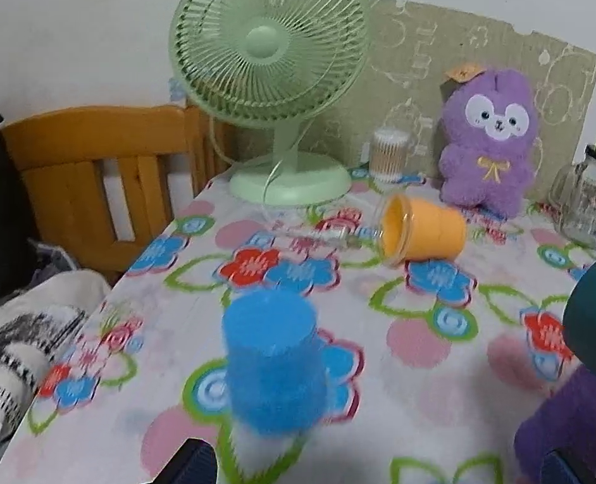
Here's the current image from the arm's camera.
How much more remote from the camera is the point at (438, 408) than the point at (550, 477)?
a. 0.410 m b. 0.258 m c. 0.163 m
c
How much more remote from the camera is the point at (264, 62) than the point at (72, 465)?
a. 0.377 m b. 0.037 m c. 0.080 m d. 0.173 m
d
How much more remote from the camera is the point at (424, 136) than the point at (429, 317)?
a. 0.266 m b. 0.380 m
a
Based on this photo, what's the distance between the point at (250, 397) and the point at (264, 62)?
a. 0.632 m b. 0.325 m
b
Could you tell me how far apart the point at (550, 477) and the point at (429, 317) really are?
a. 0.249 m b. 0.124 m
a
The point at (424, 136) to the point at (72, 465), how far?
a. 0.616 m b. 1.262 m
a
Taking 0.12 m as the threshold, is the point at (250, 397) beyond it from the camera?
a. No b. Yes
b
